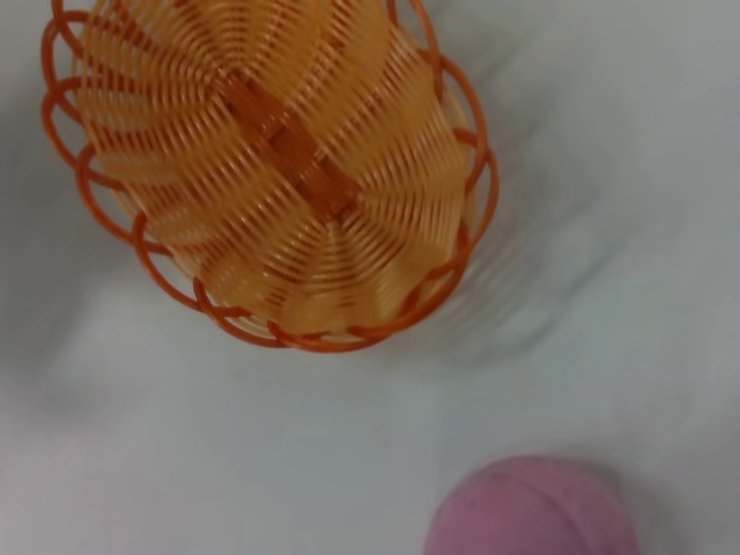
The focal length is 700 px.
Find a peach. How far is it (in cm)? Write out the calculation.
Location: (532, 509)
Edges: (442, 505), (623, 505)
Size in pixels = 623 - 442 = 181 px
True size ≈ 5.2 cm
Depth = focal length × true size / size in pixels = 700 × 5.2 / 181 = 20.1 cm
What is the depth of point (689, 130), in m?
0.235
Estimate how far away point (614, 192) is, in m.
0.236
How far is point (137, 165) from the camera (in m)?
0.246
